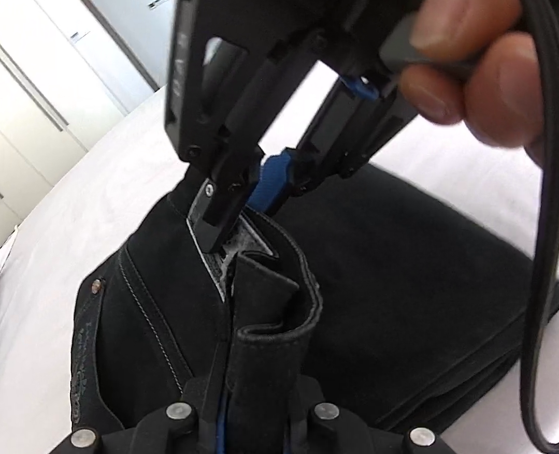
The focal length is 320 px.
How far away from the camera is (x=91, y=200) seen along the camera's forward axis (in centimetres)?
59.3

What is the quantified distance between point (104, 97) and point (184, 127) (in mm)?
2299

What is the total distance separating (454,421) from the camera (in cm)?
10.7

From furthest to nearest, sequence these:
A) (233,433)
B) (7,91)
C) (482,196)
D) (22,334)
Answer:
(7,91)
(22,334)
(482,196)
(233,433)

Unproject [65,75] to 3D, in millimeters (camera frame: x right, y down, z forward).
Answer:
(-1382, -1075, 1604)

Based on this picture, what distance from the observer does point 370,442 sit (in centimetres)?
6.1

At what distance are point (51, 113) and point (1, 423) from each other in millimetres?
2045

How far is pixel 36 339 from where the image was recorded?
0.345m

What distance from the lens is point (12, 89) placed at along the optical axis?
1374 millimetres

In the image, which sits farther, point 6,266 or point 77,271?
point 6,266

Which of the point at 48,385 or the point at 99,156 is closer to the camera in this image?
the point at 48,385

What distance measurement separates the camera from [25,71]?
139.6cm

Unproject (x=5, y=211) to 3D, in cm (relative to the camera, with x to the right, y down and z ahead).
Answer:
(-191.7, -18.0, 163.9)

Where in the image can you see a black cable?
[546, 220]

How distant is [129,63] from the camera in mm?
2225

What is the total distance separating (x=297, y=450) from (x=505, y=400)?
110mm

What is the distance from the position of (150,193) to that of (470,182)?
0.407 m

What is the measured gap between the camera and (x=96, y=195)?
1.964 feet

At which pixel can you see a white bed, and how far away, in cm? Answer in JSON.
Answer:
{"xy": [85, 199], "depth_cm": 62.6}
